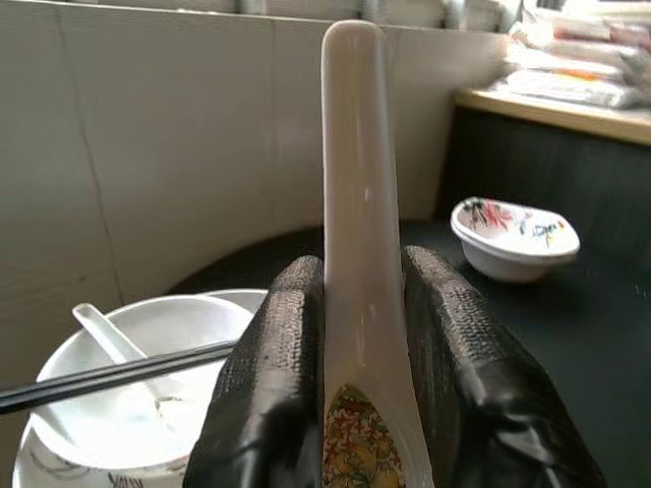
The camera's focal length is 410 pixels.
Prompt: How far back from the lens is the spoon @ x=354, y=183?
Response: Estimated at 9.7 cm.

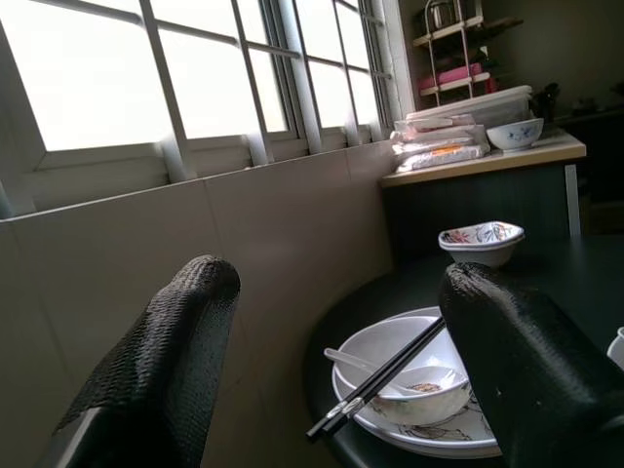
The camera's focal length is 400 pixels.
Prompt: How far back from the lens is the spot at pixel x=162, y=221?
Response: Estimated at 39.6 cm.

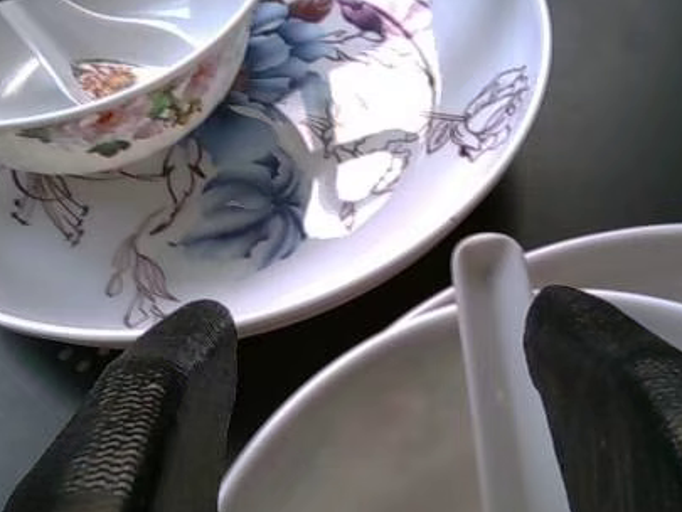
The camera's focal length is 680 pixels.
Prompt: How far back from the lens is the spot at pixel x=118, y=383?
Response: Estimated at 7.3 cm.

